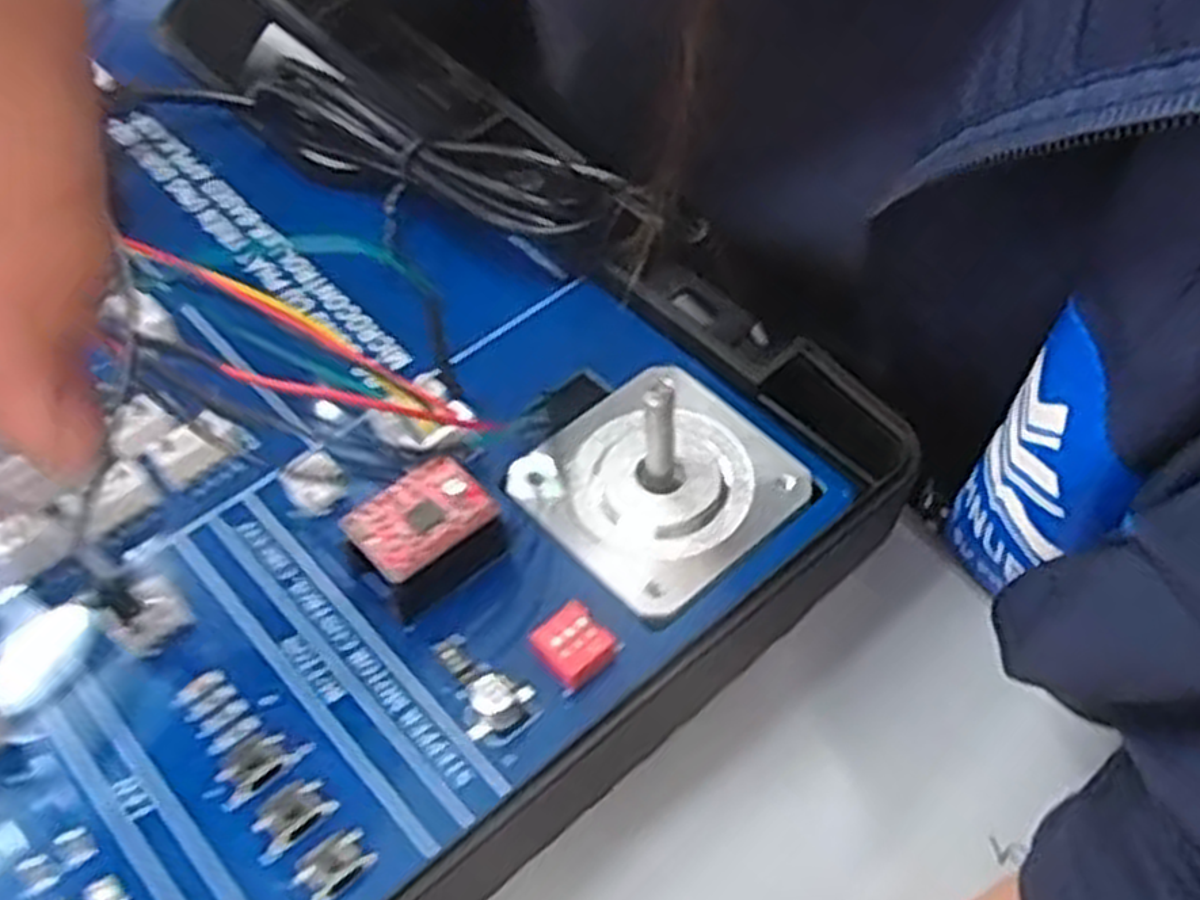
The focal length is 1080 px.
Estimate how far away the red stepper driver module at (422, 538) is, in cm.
17.7
